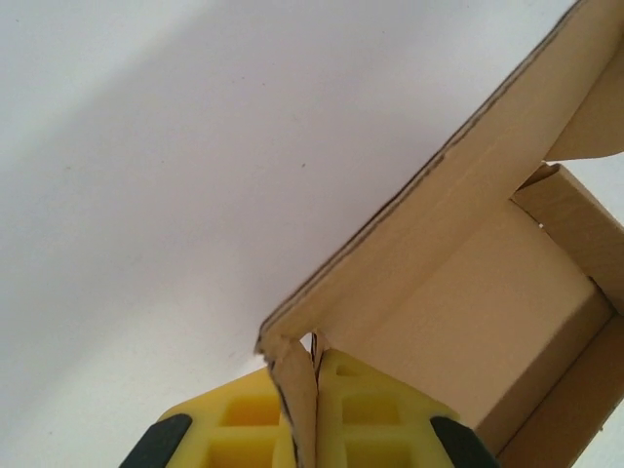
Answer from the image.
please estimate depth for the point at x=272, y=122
The camera sees the point at x=272, y=122 at a depth of 22.9 centimetres.
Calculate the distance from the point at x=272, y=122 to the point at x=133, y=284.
Measured point to point, the point at x=272, y=122 and the point at x=133, y=284 are 12.1 centimetres apart.
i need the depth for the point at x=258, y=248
The point at x=258, y=248 sits 21.5 centimetres from the camera.
